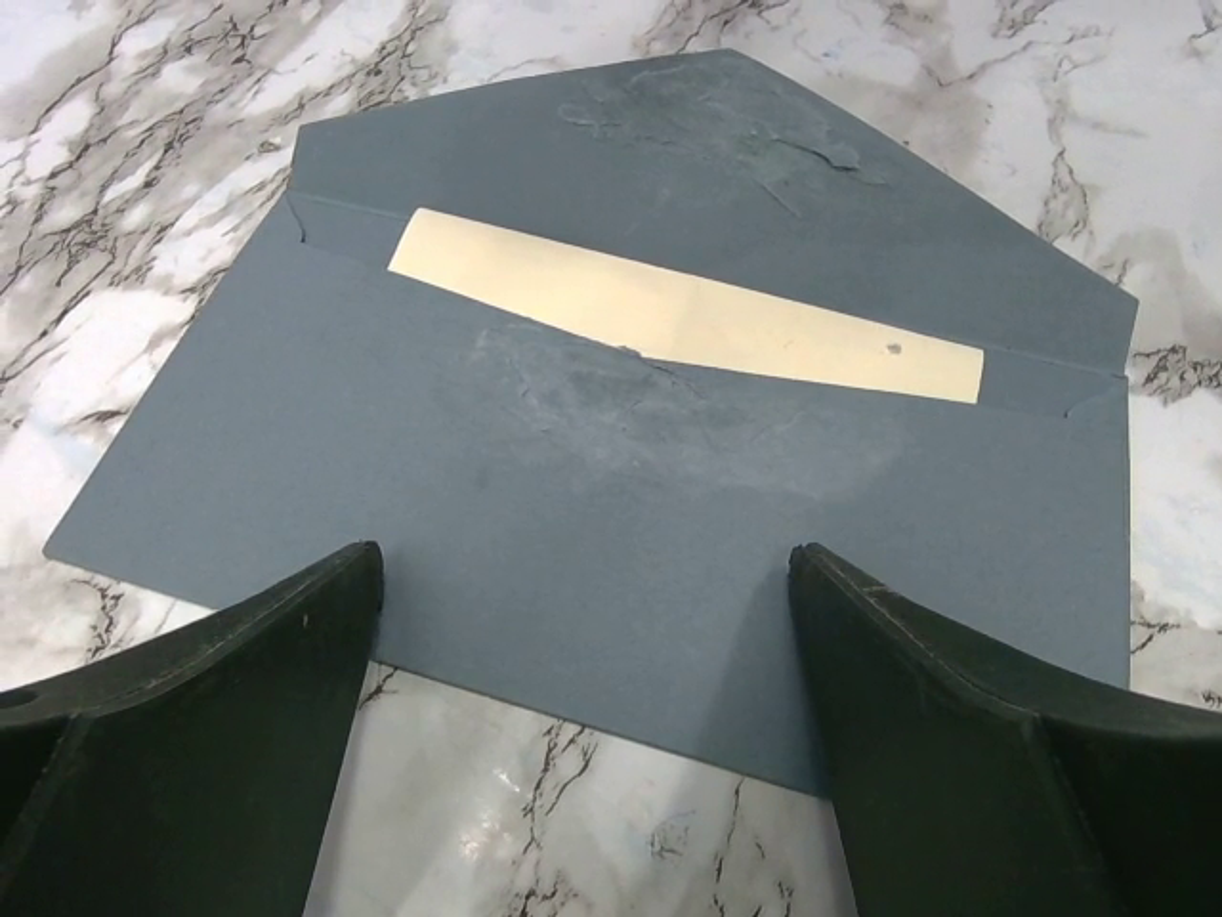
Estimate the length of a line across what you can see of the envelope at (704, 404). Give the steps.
Actual size ≈ 22.0 cm
Opposite edges: (239, 256), (1127, 539)
Size in pixels = sqrt((1127 - 239)^2 + (539 - 256)^2) = 932 px
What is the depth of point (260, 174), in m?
0.21
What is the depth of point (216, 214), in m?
0.20
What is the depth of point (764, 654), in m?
0.14
